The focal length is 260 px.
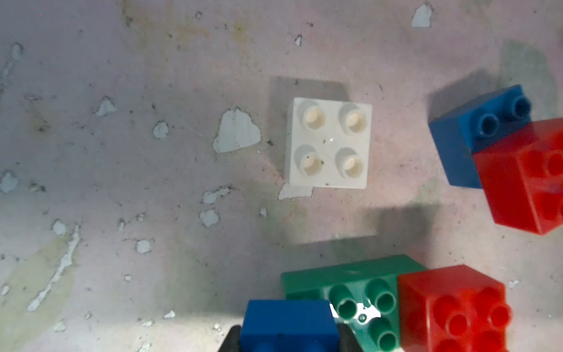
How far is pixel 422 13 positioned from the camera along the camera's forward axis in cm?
11.8

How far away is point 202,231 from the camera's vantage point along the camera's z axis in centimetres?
11.6

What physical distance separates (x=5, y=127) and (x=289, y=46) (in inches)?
4.63

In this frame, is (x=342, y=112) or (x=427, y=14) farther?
(x=427, y=14)

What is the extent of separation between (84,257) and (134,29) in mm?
91

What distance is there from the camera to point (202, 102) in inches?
4.42

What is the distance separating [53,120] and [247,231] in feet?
0.291

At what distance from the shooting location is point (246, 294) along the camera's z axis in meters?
0.120

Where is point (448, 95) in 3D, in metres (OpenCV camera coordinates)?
(0.080, -0.036, 0.122)

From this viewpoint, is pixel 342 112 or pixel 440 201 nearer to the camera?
pixel 342 112

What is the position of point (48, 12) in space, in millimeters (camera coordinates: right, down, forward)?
(-90, -59, 105)

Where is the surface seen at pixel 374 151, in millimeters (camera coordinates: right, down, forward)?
(43, -10, 121)

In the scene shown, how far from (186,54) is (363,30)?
0.078 m

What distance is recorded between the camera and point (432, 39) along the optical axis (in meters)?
0.120

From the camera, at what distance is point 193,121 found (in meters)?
0.113

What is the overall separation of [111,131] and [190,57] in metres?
0.043

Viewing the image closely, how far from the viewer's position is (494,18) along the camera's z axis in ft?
0.399

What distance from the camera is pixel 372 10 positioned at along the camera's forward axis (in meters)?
0.116

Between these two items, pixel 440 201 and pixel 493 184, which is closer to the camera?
pixel 493 184

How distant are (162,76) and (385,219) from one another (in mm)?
116

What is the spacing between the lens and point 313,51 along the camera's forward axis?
0.377ft
